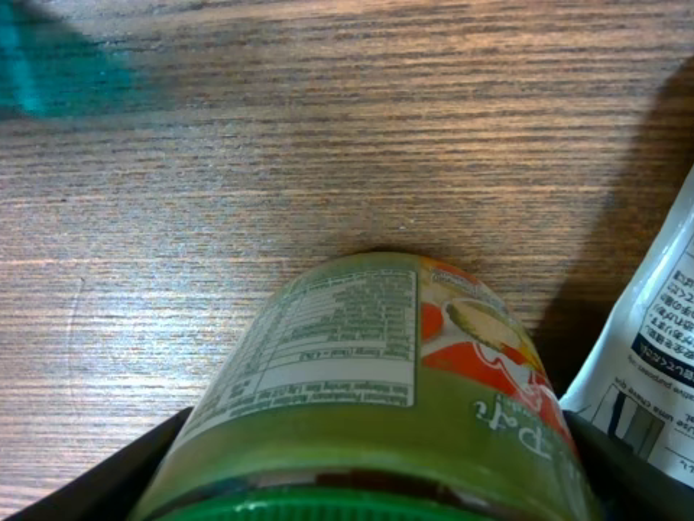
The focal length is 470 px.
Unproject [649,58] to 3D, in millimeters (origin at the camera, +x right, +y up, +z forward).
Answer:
(53, 35, 78)

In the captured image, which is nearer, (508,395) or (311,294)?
(508,395)

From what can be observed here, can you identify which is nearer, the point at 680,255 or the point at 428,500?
the point at 428,500

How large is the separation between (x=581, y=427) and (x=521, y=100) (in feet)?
0.196

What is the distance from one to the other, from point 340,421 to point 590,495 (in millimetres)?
40

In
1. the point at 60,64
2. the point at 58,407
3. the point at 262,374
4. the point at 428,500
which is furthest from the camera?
the point at 58,407

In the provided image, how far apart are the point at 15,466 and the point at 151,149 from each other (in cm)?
11.2

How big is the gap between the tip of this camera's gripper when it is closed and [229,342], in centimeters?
4.3

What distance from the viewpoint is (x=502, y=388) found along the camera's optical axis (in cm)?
7.0

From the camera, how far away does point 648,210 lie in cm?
8.8

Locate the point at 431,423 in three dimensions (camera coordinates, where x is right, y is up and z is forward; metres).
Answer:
(0.011, -0.021, 0.060)

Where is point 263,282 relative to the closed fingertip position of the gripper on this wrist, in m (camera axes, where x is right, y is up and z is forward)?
(-0.025, 0.029, 0.013)

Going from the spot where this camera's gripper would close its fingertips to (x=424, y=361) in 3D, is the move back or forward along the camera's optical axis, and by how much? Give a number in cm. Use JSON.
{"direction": "back", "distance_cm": 2.4}

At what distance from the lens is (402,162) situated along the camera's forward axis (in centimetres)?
9.2

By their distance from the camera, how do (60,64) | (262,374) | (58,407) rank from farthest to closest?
(58,407) → (60,64) → (262,374)

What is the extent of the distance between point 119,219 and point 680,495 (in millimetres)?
113

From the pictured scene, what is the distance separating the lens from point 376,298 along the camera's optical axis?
0.084 metres

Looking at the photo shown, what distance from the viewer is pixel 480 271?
9.9 centimetres

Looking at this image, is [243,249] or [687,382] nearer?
[687,382]

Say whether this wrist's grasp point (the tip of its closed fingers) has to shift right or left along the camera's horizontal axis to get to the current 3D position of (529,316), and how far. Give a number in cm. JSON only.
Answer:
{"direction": "right", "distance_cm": 3.4}

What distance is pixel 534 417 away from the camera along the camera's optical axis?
68mm

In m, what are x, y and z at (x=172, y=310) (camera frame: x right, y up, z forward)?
(-0.041, -0.012, 0.114)

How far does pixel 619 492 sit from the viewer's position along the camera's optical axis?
0.065 m

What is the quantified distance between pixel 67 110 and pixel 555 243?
103mm

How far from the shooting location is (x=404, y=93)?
3.42 inches

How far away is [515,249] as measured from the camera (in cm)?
9.5

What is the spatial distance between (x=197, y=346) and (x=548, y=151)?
0.091 m
